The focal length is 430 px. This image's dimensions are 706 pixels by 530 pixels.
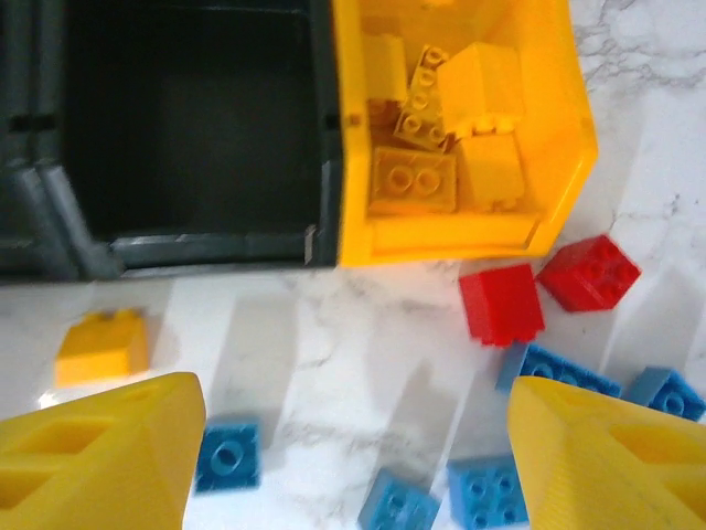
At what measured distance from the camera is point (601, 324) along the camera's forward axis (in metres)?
0.275

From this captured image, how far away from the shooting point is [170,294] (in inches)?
9.37

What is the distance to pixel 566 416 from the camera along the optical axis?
0.072 metres

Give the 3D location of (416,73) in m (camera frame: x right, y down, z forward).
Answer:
(0.039, -0.113, 0.256)

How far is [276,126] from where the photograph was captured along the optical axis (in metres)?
0.259

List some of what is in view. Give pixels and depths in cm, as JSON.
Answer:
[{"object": "loose yellow lego", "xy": [102, 345], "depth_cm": 20.3}]

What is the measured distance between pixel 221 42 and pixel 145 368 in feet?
0.639

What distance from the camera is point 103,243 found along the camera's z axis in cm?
19.2

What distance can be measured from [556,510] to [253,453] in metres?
0.170

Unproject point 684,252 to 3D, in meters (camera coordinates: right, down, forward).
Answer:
(0.229, -0.007, 0.294)

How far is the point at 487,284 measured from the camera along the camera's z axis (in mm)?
234

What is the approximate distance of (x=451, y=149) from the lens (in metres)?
0.252

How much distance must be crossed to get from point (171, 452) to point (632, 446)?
8.1 cm

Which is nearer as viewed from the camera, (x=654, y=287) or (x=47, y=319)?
(x=47, y=319)

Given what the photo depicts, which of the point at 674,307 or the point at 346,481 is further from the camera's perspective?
the point at 674,307

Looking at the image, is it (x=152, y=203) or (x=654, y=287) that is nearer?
(x=152, y=203)

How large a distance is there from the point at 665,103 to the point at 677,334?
0.544ft

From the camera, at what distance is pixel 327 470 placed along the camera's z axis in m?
0.236
